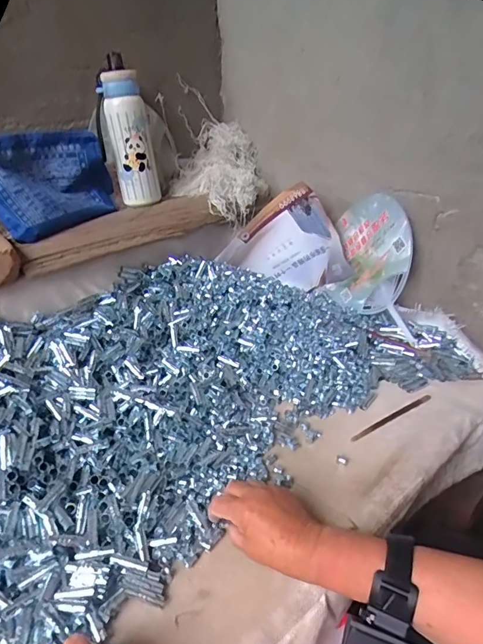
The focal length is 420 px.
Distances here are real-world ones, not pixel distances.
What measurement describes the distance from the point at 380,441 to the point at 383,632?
9.99 inches

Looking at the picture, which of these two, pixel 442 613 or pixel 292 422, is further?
pixel 292 422

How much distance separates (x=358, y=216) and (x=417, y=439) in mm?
434

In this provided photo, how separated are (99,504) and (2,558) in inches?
4.11

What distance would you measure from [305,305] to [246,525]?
42.9 cm

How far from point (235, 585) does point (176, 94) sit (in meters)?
0.86

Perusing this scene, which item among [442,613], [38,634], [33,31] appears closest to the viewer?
[442,613]

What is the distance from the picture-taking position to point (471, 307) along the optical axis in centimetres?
72.1

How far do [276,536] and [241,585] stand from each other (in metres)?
0.07

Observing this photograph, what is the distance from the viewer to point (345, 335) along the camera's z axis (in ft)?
2.44

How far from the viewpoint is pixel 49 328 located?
68.3cm

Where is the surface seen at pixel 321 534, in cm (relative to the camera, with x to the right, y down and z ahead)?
(7.5, 19.9, 39.0)

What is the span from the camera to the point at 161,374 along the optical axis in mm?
681

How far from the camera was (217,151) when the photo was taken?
932 mm

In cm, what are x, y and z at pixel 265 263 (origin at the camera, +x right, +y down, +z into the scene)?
(5.3, -12.9, 95.7)

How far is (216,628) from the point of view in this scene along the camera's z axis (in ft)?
1.23

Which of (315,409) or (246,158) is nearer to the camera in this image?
(315,409)

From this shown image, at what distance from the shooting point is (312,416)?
24.59 inches

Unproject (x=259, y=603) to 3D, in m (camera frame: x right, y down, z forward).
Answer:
(0.017, 0.268, 0.391)

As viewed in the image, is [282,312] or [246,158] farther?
[246,158]

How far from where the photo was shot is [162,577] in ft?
1.37

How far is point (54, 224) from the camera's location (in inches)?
27.71

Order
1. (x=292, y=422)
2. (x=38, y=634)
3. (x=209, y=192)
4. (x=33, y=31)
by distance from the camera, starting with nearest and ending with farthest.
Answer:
(x=38, y=634)
(x=292, y=422)
(x=33, y=31)
(x=209, y=192)
